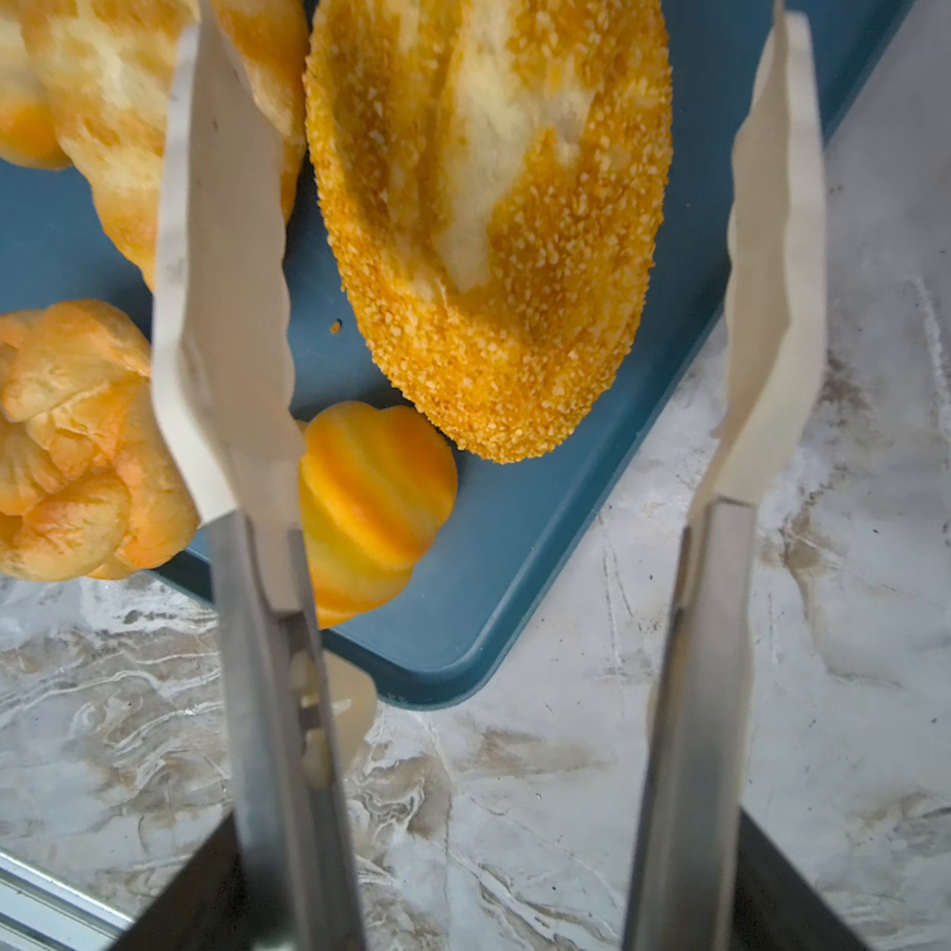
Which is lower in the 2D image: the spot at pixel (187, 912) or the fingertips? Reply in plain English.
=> The spot at pixel (187, 912) is lower in the 2D image.
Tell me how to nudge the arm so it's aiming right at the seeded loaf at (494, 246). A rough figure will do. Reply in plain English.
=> The end effector points straight at the seeded loaf at (494, 246) after shifting 1 mm to the right and 78 mm up.
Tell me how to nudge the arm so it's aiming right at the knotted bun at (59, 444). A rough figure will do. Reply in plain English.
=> The end effector points straight at the knotted bun at (59, 444) after shifting 137 mm to the left and 20 mm up.
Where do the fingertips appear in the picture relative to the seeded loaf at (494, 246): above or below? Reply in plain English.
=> The fingertips appear below the seeded loaf at (494, 246) in the picture.
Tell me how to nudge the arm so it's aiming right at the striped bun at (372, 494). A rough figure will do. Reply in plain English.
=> The end effector points straight at the striped bun at (372, 494) after shifting 37 mm to the left and 7 mm up.
